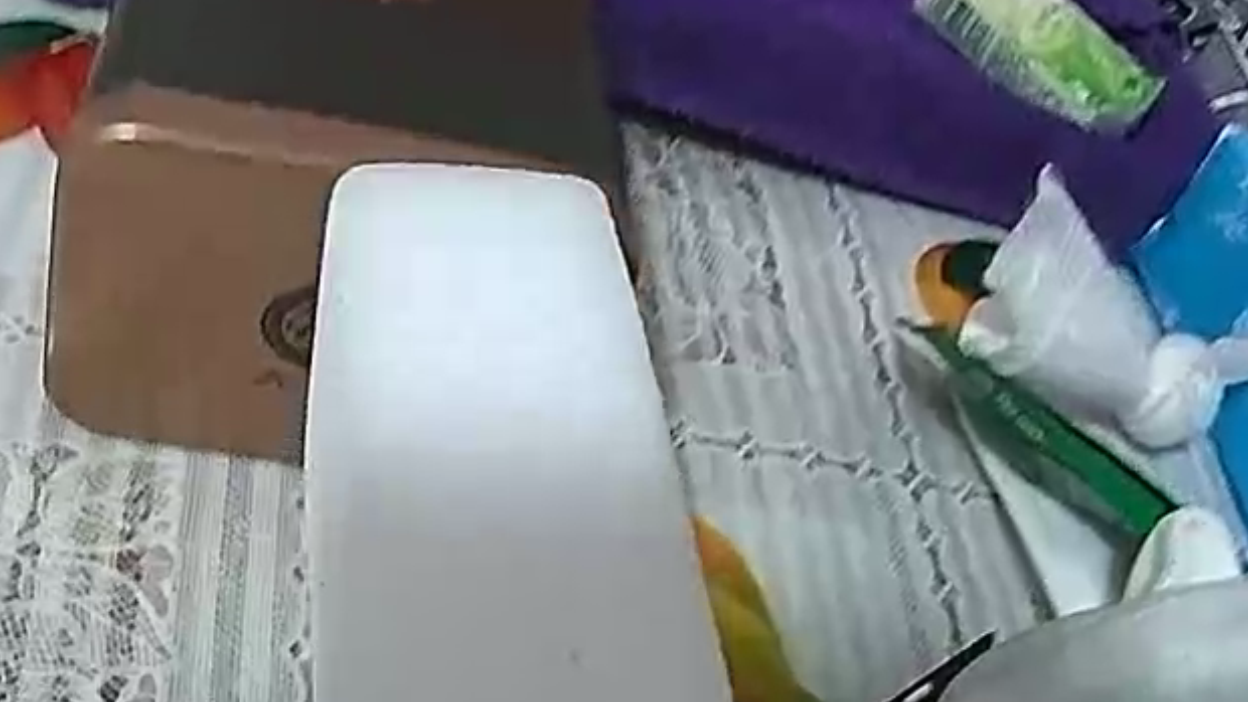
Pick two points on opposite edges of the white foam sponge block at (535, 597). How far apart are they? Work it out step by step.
Physical span ≈ 3.3 cm
Edges: (313, 621), (700, 580)
Span in the image = √((700 − 313)² + (621 − 580)²) = 389 px
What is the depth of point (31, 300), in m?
0.203
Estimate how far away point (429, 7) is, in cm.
17.7
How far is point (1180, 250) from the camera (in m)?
0.305
